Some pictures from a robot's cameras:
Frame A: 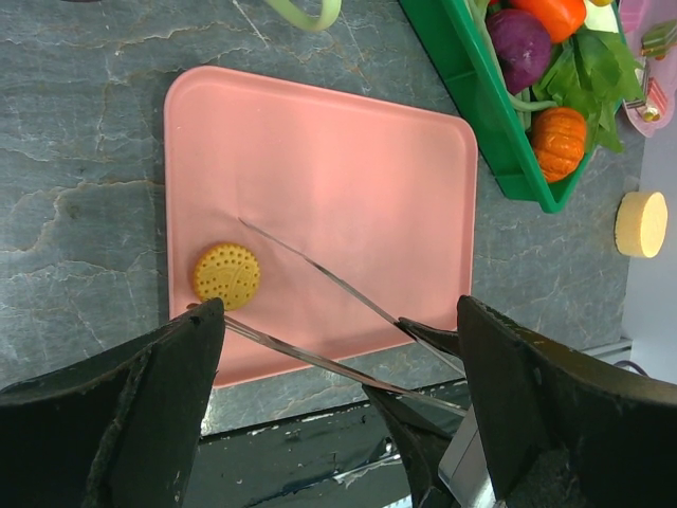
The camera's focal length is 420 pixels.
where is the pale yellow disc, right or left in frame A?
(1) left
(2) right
1
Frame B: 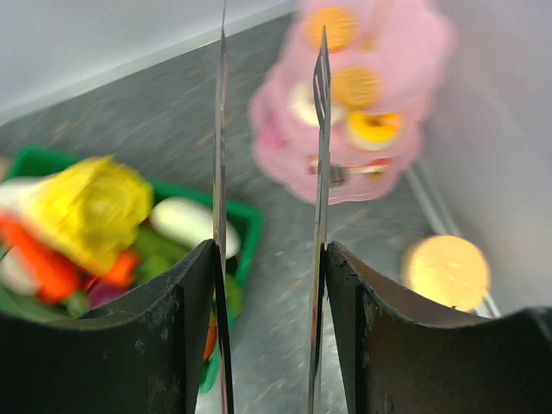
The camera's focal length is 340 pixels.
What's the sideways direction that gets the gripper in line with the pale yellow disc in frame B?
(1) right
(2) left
1
